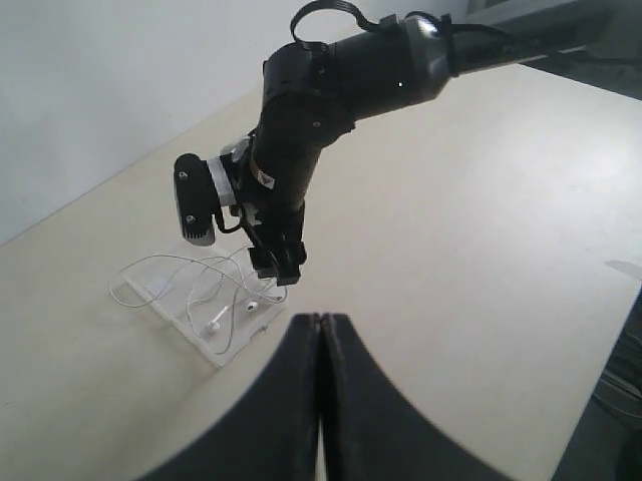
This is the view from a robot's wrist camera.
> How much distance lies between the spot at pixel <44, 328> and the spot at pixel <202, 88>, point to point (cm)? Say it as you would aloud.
forty-five centimetres
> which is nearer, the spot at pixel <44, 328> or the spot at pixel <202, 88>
the spot at pixel <44, 328>
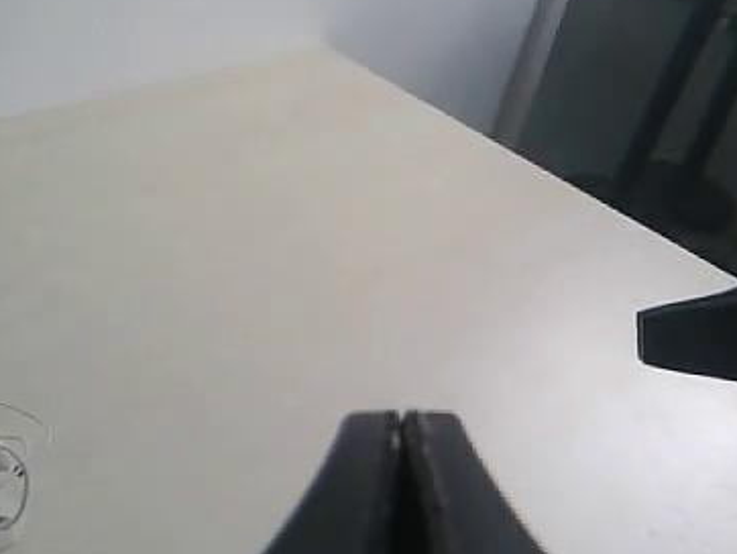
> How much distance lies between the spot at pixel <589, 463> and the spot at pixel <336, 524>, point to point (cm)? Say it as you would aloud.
sixty-four centimetres
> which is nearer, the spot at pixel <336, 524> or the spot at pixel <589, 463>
the spot at pixel <336, 524>
